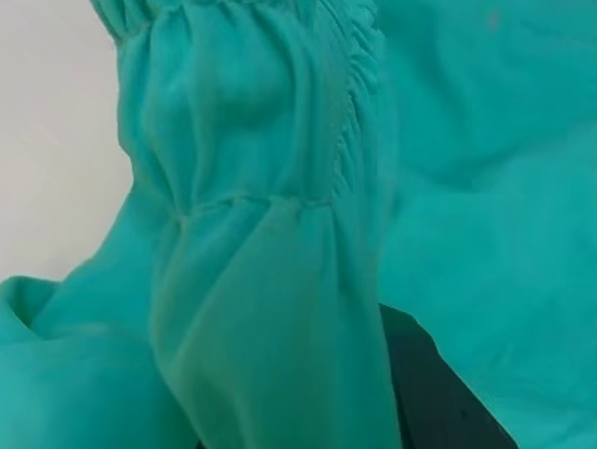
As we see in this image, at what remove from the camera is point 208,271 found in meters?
0.063

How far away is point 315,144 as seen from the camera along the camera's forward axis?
75mm

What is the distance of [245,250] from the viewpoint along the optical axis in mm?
60

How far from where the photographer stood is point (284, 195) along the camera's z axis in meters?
0.070

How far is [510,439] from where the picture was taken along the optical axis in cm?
6.4

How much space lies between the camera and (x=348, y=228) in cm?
7.0

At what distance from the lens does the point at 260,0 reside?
0.263 ft
